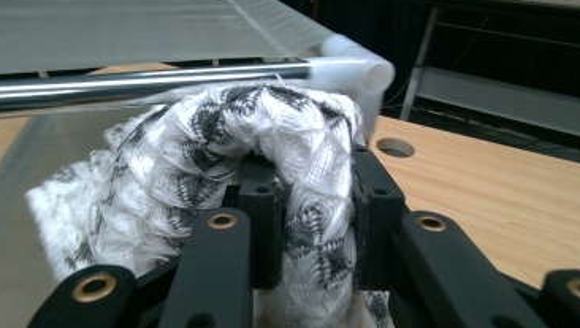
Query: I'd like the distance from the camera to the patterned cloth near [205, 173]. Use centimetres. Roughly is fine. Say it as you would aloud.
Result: Nine centimetres.
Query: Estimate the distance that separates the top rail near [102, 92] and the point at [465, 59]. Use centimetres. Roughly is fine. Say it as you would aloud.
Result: One hundred eighty-three centimetres.
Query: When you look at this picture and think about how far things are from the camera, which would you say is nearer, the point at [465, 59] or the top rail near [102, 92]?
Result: The top rail near [102, 92].
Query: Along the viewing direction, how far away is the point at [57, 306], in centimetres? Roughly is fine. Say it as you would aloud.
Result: Five centimetres.
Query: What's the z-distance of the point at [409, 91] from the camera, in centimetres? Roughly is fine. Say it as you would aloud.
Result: One hundred sixty-one centimetres.
